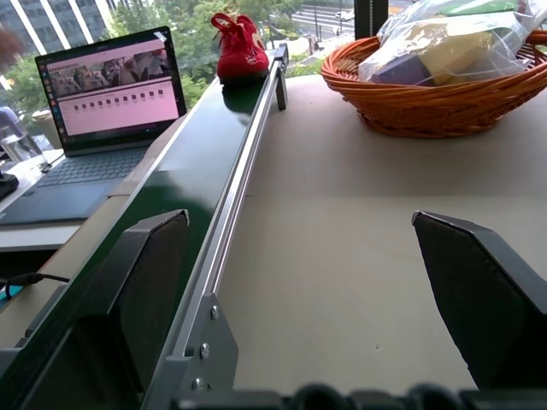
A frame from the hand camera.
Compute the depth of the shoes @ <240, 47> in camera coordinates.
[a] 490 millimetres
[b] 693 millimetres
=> [a]
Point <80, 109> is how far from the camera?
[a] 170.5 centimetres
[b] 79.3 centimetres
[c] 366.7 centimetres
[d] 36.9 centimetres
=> [b]
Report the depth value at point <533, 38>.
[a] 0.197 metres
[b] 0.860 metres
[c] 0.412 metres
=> [c]
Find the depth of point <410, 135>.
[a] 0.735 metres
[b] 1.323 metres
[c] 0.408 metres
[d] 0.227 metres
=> [c]
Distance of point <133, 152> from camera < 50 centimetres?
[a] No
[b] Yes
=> [a]
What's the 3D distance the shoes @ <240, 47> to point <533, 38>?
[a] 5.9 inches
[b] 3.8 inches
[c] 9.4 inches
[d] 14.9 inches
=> [d]
